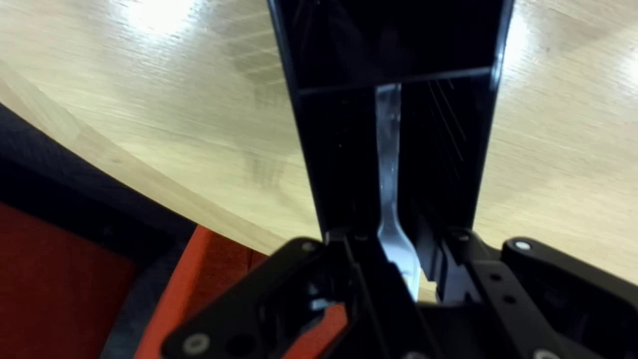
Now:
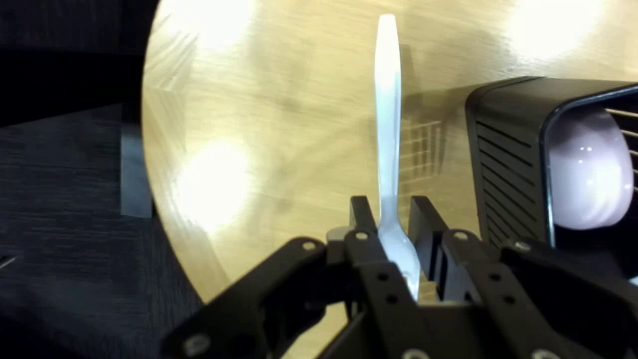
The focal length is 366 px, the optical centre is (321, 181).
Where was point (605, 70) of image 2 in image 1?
out of view
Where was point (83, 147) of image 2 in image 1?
out of view
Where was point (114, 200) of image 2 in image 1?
out of view
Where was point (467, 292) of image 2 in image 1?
on the gripper
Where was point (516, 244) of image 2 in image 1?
on the gripper
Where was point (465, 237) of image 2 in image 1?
on the gripper
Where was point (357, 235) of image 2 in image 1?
on the gripper
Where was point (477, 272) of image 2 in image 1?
on the gripper
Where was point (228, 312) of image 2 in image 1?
on the gripper
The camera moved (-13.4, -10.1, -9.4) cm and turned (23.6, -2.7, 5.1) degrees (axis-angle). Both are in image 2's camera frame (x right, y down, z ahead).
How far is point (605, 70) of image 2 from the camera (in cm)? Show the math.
Match in image 1: out of view, so can't triangulate
Depth by eye ≈ 24.6 cm
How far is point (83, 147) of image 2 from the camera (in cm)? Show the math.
Match in image 1: out of view, so can't triangulate
Depth by eye ≈ 81.4 cm
